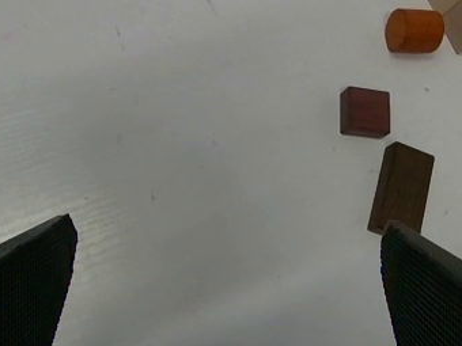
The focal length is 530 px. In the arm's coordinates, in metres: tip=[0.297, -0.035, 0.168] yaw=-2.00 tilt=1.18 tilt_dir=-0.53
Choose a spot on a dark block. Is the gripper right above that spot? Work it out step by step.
Dark block: pixel (405, 170)
Where the gripper would land: (171, 275)
Gap right in the image ~ 0.144 m
Gap up in the image ~ 0.068 m
Image right, in the arm's axes = (cos(yaw), sin(yaw)) = (cos(-2.00), sin(-2.00)) = (-0.416, -0.909)
Image up, in the arm's axes = (-sin(yaw), cos(yaw)) = (0.909, -0.416)
Move = gap right * image right + gap up * image up = 0.144 * (-0.416, -0.909) + 0.068 * (0.909, -0.416) = (0.002, -0.159) m
Goal = tip + move = (0.297, -0.035) + (0.002, -0.159) = (0.299, -0.194) m
Length of the move = sqrt(0.002**2 + (-0.159)**2) = 0.159 m
Lined up (within 0.02 m)? 0.159 >= 0.02, so no
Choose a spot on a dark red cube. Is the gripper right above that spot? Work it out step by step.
Dark red cube: pixel (363, 105)
Where the gripper would land: (171, 275)
Gap right in the image ~ 0.116 m
Gap up in the image ~ 0.109 m
Image right, in the arm's axes = (cos(yaw), sin(yaw)) = (cos(-2.00), sin(-2.00)) = (-0.416, -0.909)
Image up, in the arm's axes = (-sin(yaw), cos(yaw)) = (0.909, -0.416)
Move = gap right * image right + gap up * image up = 0.116 * (-0.416, -0.909) + 0.109 * (0.909, -0.416) = (0.051, -0.151) m
Goal = tip + move = (0.297, -0.035) + (0.051, -0.151) = (0.348, -0.186) m
Length of the move = sqrt(0.051**2 + (-0.151)**2) = 0.159 m
Lined up (within 0.02 m)? 0.159 >= 0.02, so no
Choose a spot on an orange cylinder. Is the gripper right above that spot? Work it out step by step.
Orange cylinder: pixel (415, 30)
Where the gripper would land: (171, 275)
Gap right in the image ~ 0.150 m
Gap up in the image ~ 0.160 m
Image right, in the arm's axes = (cos(yaw), sin(yaw)) = (cos(-2.00), sin(-2.00)) = (-0.416, -0.909)
Image up, in the arm's axes = (-sin(yaw), cos(yaw)) = (0.909, -0.416)
Move = gap right * image right + gap up * image up = 0.150 * (-0.416, -0.909) + 0.160 * (0.909, -0.416) = (0.083, -0.203) m
Goal = tip + move = (0.297, -0.035) + (0.083, -0.203) = (0.380, -0.238) m
Length of the move = sqrt(0.083**2 + (-0.203)**2) = 0.219 m
Lined up (within 0.02 m)? 0.219 >= 0.02, so no
